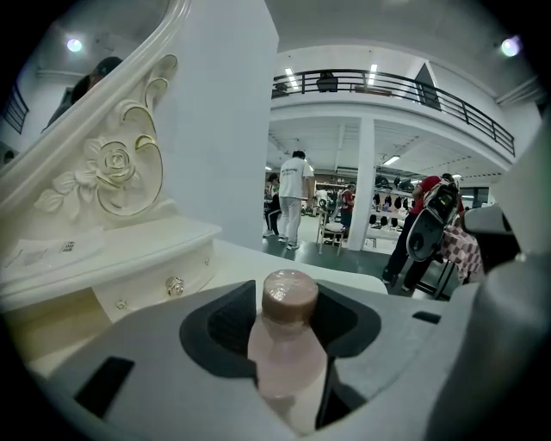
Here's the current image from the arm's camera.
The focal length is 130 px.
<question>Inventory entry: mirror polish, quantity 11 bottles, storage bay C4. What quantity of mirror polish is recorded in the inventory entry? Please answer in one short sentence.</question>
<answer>The recorded quantity is 11 bottles.</answer>
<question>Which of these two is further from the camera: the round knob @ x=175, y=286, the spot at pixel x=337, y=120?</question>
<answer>The spot at pixel x=337, y=120 is the farther one.</answer>
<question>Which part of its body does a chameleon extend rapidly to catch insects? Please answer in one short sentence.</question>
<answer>A chameleon catches insects by rapidly extending its tongue.</answer>
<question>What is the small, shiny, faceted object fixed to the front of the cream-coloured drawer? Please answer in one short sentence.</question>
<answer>It is a drawer knob.</answer>
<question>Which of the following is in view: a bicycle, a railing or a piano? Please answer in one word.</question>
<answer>Railing</answer>
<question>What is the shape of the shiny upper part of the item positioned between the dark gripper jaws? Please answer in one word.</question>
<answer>Cylindrical</answer>
